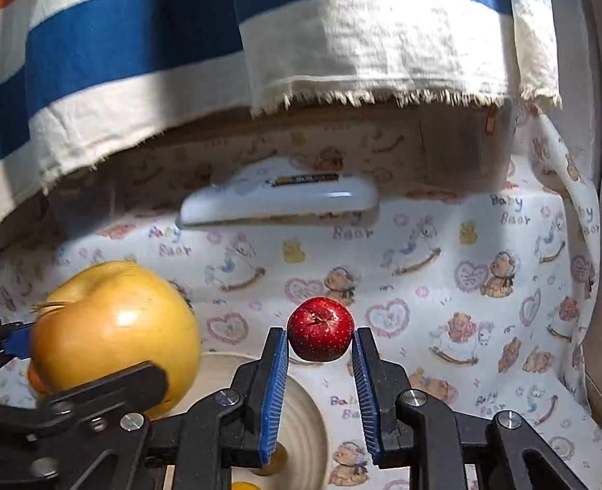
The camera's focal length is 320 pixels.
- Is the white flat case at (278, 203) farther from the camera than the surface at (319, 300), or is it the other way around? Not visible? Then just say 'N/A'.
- the white flat case at (278, 203)
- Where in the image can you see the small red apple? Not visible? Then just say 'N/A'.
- (320, 329)
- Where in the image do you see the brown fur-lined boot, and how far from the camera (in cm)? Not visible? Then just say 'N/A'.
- N/A
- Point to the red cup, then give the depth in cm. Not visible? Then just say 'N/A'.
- N/A
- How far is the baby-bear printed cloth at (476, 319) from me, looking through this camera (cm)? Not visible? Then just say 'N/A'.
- 21.5 cm
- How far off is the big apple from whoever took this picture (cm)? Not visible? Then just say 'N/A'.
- 10.6 cm
